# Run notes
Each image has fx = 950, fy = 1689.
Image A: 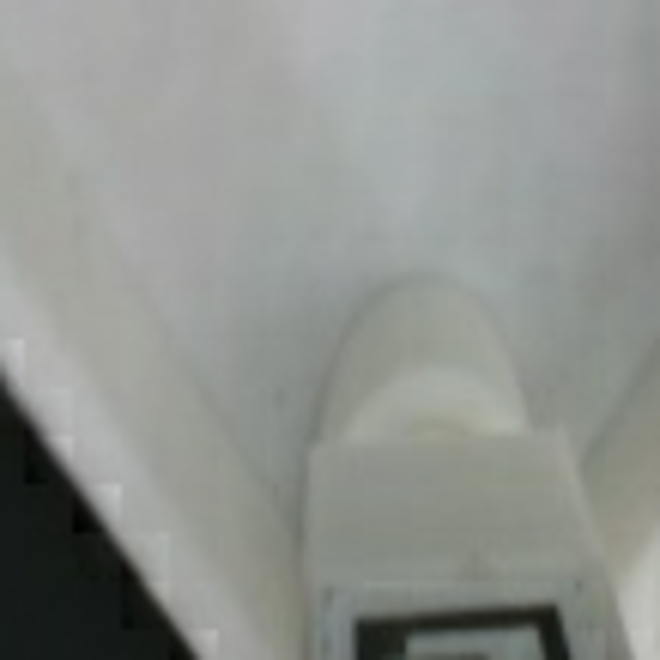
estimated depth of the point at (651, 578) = 4.9 in
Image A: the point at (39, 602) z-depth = 6.2 in
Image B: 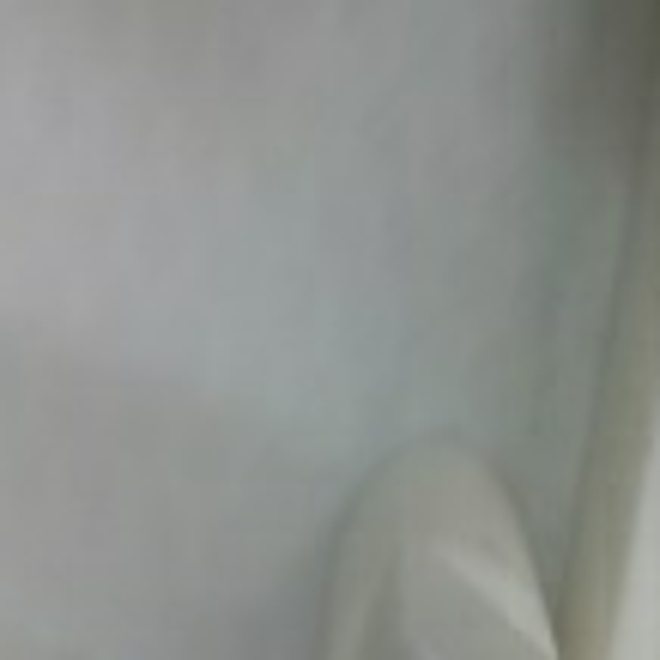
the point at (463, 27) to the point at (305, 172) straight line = 1.0 in
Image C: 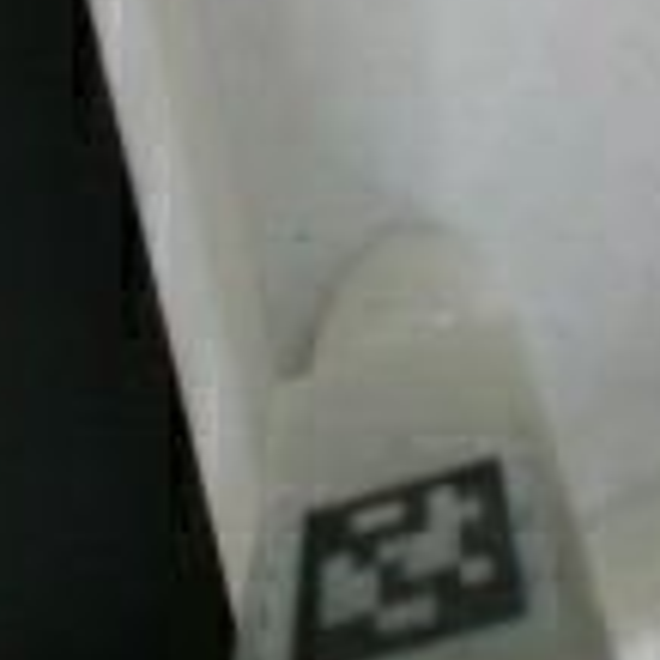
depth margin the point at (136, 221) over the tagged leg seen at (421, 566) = 2.5 in
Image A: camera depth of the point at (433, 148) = 5.6 in
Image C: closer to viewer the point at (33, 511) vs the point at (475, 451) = the point at (475, 451)
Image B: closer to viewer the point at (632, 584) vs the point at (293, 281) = the point at (632, 584)
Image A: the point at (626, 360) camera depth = 5.8 in
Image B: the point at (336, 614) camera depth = 5.5 in
